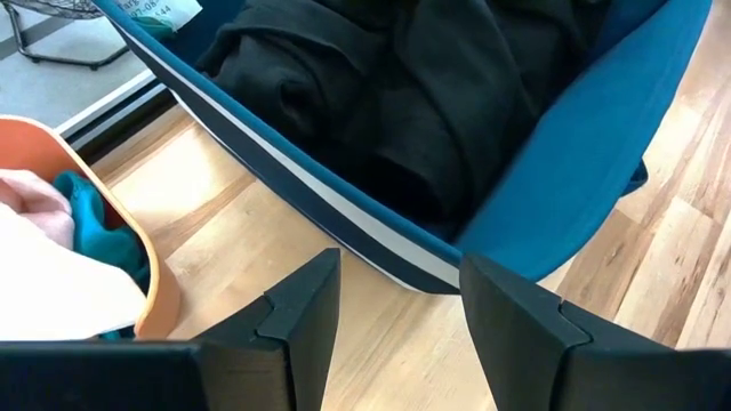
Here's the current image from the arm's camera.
how far between pixel [400, 392] and pixel [292, 38]
(Unit: m) Answer: 0.220
Taking 0.08 m as the threshold, is pixel [292, 38] beyond it from the camera? Write 1 for yes and 0 for no. Answer: 1
Who is nearer to the camera, pixel [31, 123] or pixel [194, 48]? Answer: pixel [31, 123]
If you stretched a string from pixel [642, 83] straight to pixel [31, 123], how long would it be in m? Answer: 0.338
Checking: how far is pixel [182, 337] from my camera right now in m? Answer: 0.236
